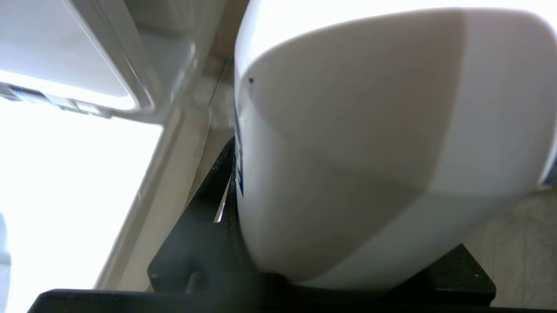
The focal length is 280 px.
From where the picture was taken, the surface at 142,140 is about 10.2 inches away.
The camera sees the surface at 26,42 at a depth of 7.3 inches.
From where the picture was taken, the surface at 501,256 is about 27.6 inches away.
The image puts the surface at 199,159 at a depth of 26.8 inches.
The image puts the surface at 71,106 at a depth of 9.9 inches.
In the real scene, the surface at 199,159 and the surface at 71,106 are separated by 17.1 inches, point to point.
